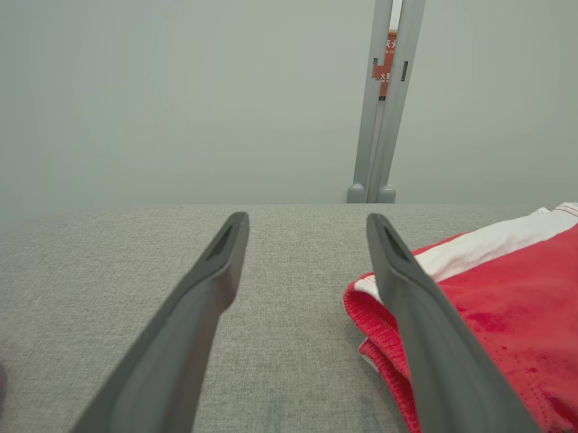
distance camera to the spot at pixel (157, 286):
23.8 centimeters
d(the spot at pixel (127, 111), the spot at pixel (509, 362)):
66.5 centimeters
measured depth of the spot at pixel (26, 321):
21.3 centimeters
